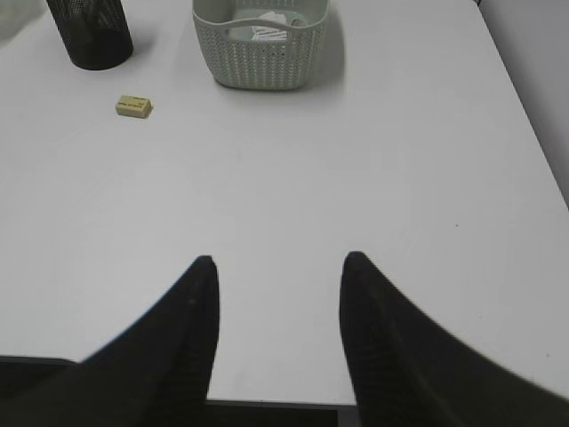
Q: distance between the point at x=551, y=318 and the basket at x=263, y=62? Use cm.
36.8cm
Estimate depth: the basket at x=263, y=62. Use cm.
48.3cm
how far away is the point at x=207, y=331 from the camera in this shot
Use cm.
10.3cm
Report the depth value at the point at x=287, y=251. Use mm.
393mm
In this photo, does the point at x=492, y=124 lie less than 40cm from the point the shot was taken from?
nope
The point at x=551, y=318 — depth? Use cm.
36.2cm
